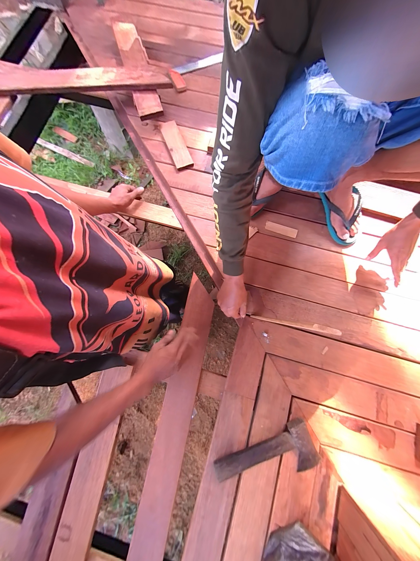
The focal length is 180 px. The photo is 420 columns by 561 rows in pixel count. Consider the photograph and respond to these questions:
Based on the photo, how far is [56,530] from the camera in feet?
1.461

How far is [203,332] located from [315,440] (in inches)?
16.19

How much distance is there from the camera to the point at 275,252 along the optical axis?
58.9 cm

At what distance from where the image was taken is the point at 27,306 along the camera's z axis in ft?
0.585

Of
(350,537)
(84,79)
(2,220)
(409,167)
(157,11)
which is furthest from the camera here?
(157,11)

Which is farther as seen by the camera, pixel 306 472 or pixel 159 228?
pixel 159 228

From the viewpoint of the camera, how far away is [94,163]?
150.1cm

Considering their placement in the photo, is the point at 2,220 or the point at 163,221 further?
the point at 163,221

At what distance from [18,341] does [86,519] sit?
0.607m

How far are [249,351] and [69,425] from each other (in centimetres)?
43.1

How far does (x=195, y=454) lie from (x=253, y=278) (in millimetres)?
1290

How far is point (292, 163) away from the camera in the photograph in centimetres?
24.9

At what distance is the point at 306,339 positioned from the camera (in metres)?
0.529

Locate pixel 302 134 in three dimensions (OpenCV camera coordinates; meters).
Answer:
(0.116, -0.182, 0.223)

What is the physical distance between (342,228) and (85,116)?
7.221ft

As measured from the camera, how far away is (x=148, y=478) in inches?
18.26

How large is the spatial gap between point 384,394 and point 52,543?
37.01 inches

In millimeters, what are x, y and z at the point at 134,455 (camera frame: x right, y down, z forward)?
(-482, 1112, 1136)

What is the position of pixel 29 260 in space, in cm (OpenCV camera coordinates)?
(-19.3, -2.1, 19.0)

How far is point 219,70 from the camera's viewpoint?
2.378 ft

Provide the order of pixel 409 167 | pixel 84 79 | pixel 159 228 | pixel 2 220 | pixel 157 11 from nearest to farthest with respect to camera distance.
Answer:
pixel 2 220
pixel 409 167
pixel 84 79
pixel 157 11
pixel 159 228

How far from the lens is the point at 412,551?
32.7cm

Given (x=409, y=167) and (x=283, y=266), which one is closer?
(x=409, y=167)
